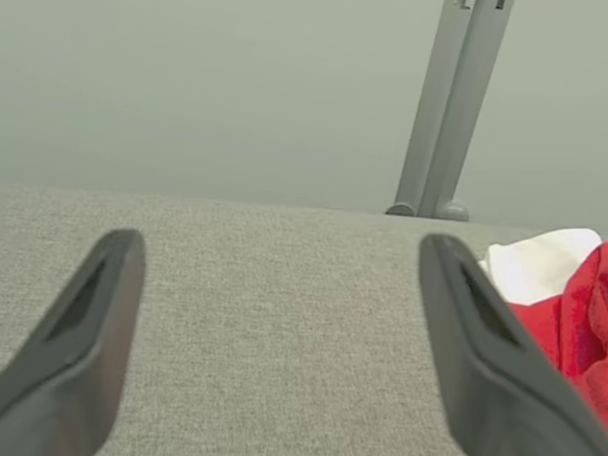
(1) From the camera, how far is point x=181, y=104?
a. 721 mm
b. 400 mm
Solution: a.
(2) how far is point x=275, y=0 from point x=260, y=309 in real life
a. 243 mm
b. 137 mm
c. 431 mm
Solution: c.
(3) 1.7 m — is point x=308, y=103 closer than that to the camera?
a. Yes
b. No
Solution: a.
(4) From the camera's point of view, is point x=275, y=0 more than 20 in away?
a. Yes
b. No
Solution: a.
